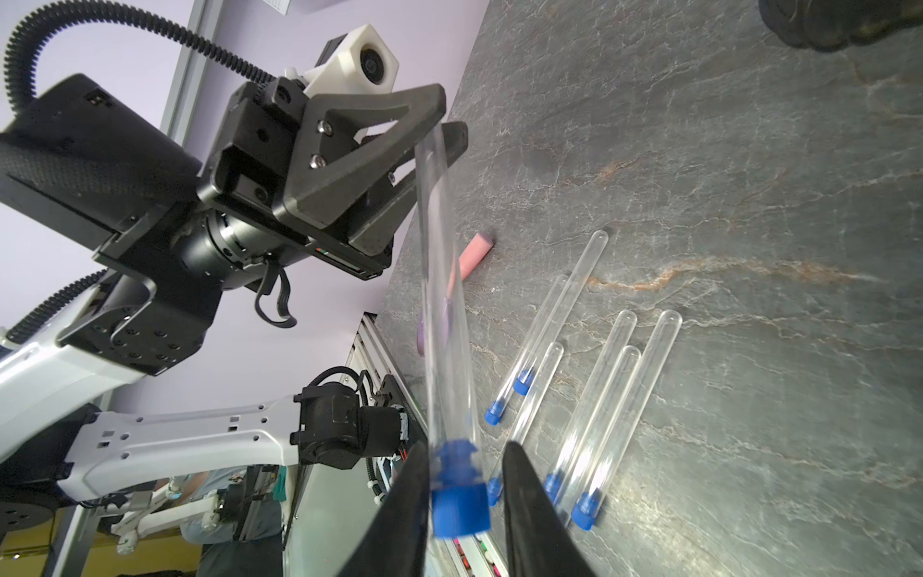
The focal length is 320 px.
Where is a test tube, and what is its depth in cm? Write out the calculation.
Pixel: (626, 417)
Endpoints: (577, 525), (672, 310)
Span in pixels = sqrt((672 - 577)^2 + (525 - 310)^2) = 235 px
True span: about 16.0 cm
Distance from the camera = focal length * true span / span in pixels = 320 * 16.0 / 235 = 21.8 cm
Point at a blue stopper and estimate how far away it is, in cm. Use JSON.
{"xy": [584, 511], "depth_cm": 23.6}
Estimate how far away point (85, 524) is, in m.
0.309
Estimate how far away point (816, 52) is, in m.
0.201
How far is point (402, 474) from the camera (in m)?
0.080
